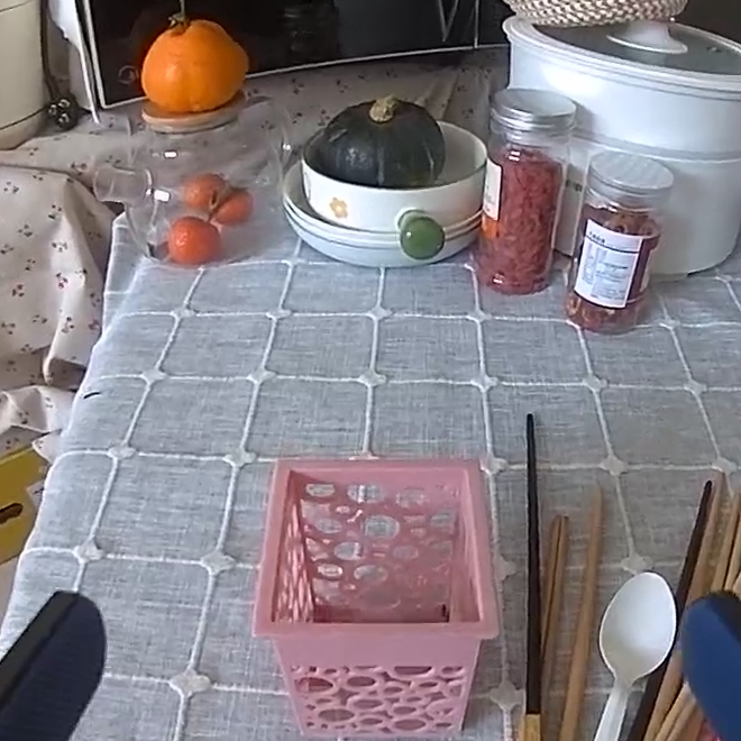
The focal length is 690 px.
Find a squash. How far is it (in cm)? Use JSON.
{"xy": [386, 146], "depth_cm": 49.2}
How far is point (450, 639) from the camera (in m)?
0.208
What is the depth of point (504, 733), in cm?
26.9
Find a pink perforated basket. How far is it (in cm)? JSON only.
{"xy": [374, 602], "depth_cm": 30.4}
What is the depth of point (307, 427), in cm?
40.7
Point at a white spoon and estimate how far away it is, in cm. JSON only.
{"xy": [636, 638], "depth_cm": 29.3}
